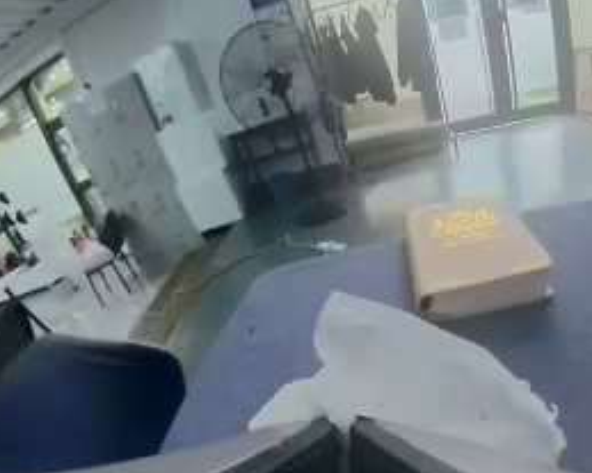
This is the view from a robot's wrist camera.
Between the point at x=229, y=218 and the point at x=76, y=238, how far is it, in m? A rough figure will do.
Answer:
2.22 meters
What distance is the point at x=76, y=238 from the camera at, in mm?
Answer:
3949 millimeters
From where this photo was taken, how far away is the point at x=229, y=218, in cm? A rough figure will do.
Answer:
320 centimeters
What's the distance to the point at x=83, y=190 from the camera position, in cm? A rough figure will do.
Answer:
397 centimeters
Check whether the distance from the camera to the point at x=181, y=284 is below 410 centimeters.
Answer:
Yes
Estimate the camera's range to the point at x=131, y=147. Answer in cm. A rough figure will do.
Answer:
302 centimeters
